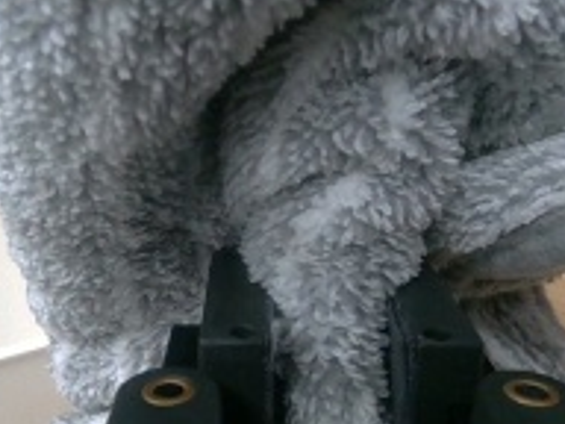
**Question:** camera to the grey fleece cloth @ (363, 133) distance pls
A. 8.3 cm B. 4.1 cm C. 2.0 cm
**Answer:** A

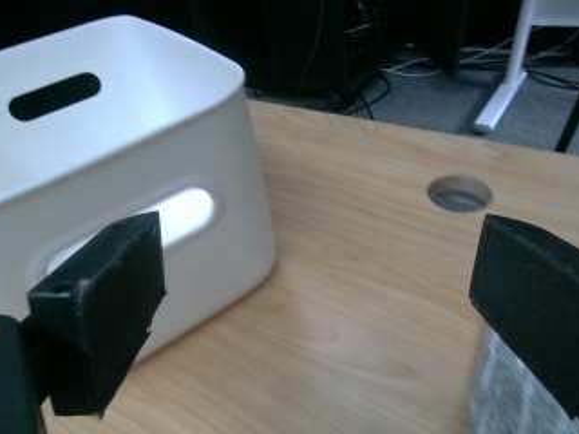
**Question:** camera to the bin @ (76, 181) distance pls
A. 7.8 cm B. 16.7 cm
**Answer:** B

